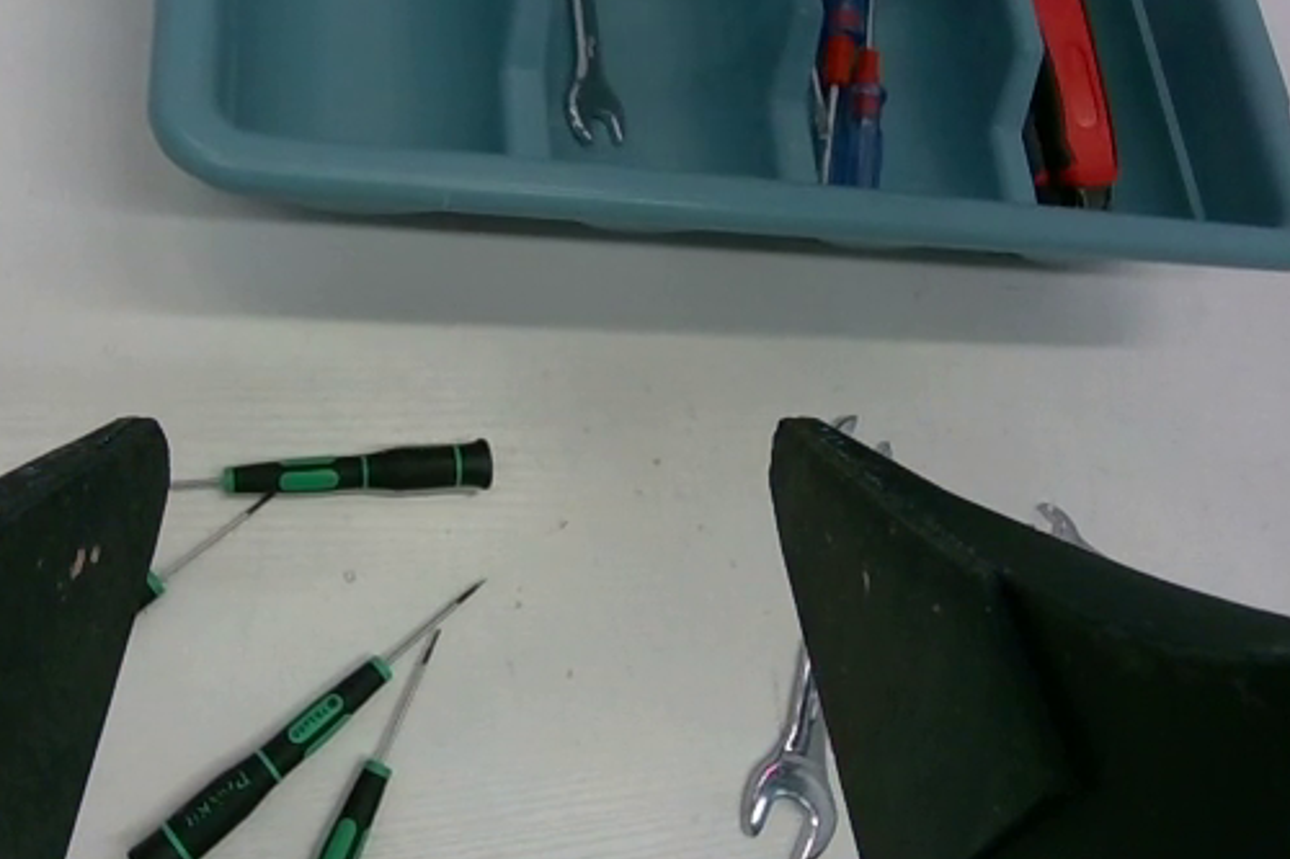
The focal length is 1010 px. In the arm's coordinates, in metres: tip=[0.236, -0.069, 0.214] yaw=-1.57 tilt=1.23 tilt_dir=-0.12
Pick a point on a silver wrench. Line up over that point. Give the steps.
Silver wrench: pixel (592, 101)
Going straight down, the gripper lands at: (293, 574)
Offset right in the picture: about 0.119 m
Offset up in the picture: about 0.209 m
Picture right, in the arm's axes = (cos(yaw), sin(yaw)) = (cos(-1.57), sin(-1.57)) = (0.001, -1.000)
Picture up, in the arm's axes = (-sin(yaw), cos(yaw)) = (1.000, 0.001)
Move = offset right * picture right + offset up * picture up = 0.119 * (0.001, -1.000) + 0.209 * (1.000, 0.001) = (0.209, -0.119) m
New position = tip + move = (0.236, -0.069) + (0.209, -0.119) = (0.445, -0.188) m
Length of the move = sqrt(0.209^2 + (-0.119)^2) = 0.241 m
Lined up already (within 0.02 m)? 0.241 >= 0.02, so no
